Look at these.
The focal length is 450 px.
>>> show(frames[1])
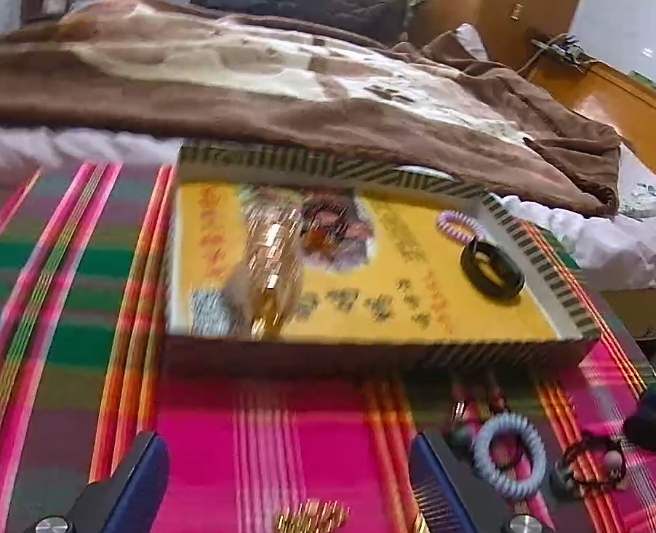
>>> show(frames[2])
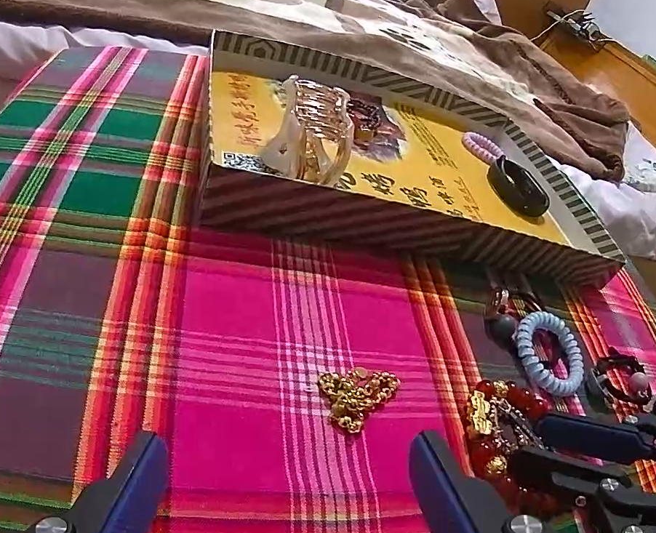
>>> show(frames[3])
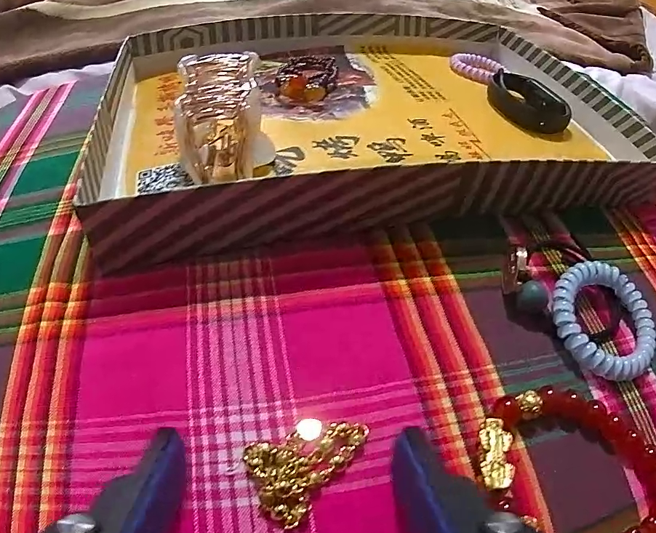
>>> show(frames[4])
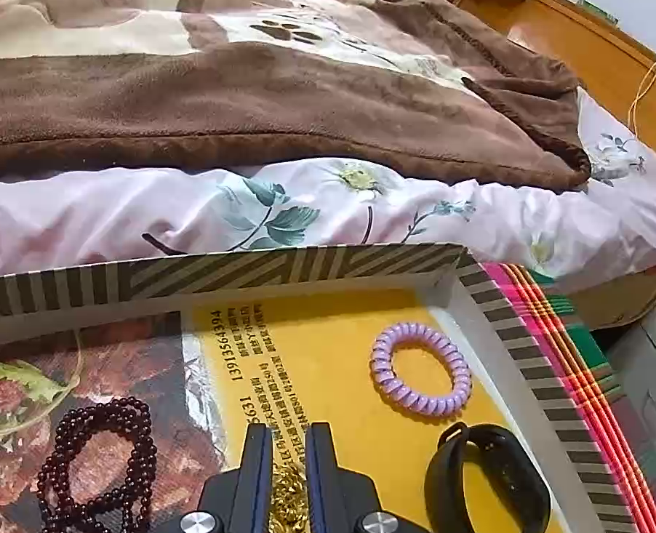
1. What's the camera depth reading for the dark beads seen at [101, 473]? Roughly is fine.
Approx. 0.13 m.
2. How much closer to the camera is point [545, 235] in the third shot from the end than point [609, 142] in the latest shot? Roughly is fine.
0.56 m.
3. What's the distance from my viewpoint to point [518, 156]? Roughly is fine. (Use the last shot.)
Approx. 0.69 m.
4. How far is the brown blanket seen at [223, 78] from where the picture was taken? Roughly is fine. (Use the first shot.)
Approx. 0.81 m.
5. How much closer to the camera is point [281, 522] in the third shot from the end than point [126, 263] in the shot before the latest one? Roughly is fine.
0.04 m.
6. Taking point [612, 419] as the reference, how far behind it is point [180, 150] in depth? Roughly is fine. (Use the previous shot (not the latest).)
Approx. 0.04 m.
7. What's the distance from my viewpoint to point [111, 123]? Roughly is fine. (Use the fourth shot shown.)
Approx. 0.36 m.
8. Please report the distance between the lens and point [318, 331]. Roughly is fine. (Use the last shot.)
Approx. 0.21 m.
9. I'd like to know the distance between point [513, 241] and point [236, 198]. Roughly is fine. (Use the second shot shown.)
Approx. 0.16 m.
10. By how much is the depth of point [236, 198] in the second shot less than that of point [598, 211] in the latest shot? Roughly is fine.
0.46 m.
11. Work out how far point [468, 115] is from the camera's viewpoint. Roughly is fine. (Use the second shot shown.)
Approx. 0.45 m.
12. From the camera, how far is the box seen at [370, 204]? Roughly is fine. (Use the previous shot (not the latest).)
Approx. 0.17 m.
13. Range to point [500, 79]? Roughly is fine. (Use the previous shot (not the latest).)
Approx. 0.28 m.
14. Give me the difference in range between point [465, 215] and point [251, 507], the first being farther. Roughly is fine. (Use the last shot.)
Approx. 0.37 m.
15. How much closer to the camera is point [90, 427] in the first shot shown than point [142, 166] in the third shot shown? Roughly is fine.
0.03 m.
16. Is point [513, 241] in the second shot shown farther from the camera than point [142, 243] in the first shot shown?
No.
